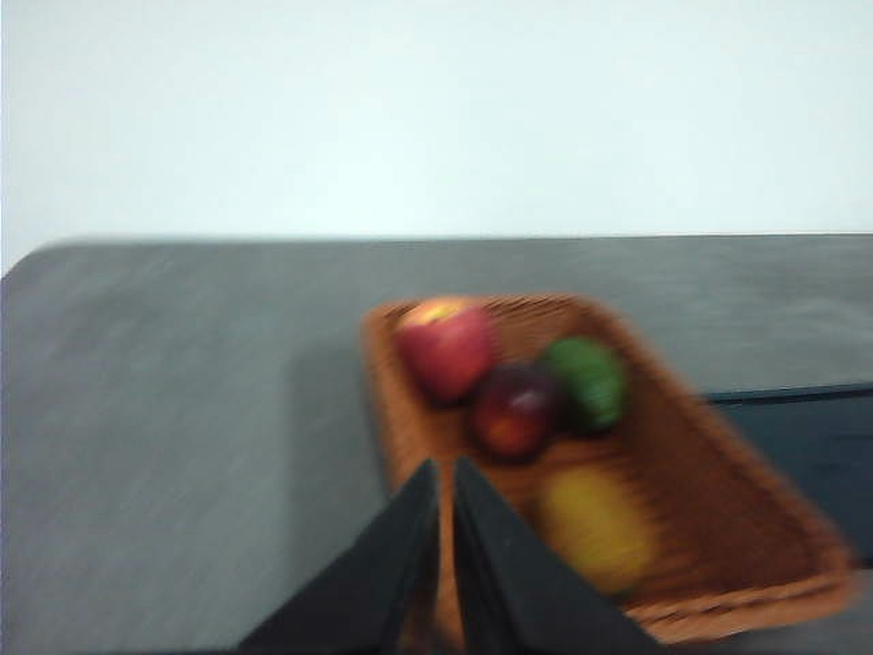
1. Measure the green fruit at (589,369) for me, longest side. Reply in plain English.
67 mm, roughly.
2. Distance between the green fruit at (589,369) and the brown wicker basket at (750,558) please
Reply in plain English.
About 142 mm.
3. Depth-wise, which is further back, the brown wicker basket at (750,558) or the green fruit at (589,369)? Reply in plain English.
The green fruit is further.
